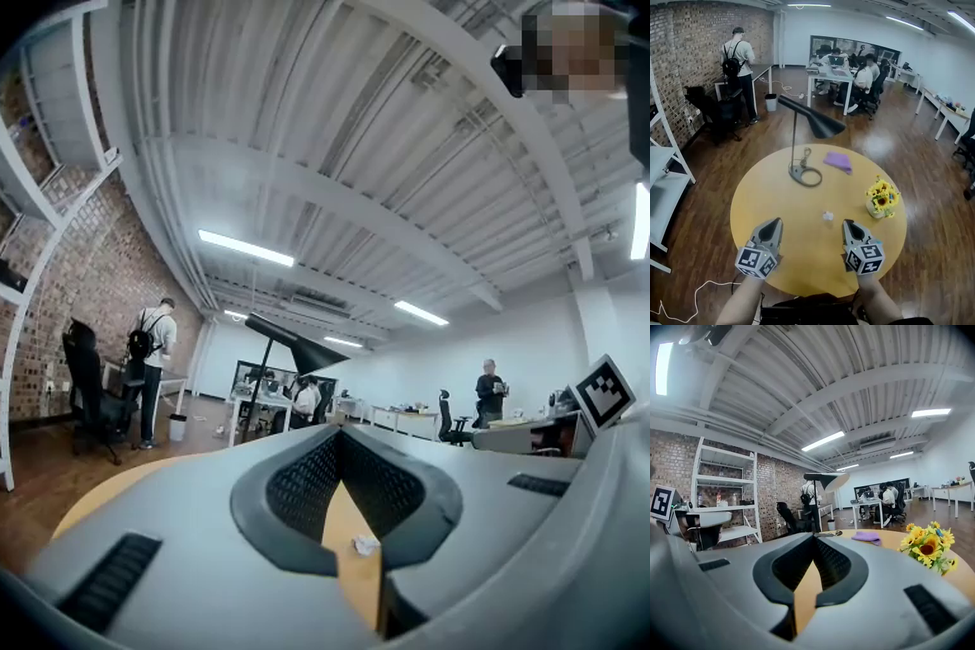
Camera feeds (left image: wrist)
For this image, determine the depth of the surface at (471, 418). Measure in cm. ~262.2 centimetres
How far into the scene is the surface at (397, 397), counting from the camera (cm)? ~470.0 centimetres
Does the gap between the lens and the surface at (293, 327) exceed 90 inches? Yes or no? yes
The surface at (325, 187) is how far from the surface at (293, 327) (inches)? ~167.3 inches
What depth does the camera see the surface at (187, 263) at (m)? ~3.032 metres
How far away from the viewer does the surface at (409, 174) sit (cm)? ~139.9 centimetres
